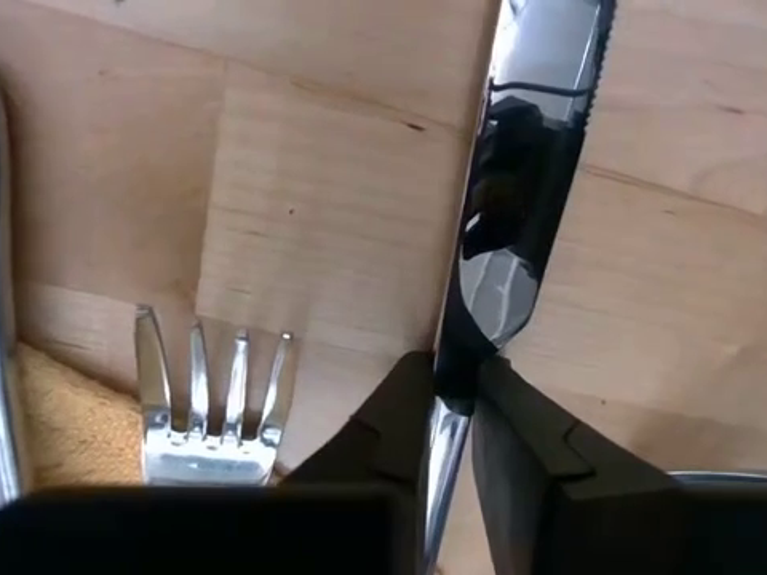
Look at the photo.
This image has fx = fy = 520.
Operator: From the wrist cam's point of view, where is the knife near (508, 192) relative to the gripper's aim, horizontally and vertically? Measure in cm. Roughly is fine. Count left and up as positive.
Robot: -1, 4
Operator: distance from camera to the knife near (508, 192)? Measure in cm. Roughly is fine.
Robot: 8
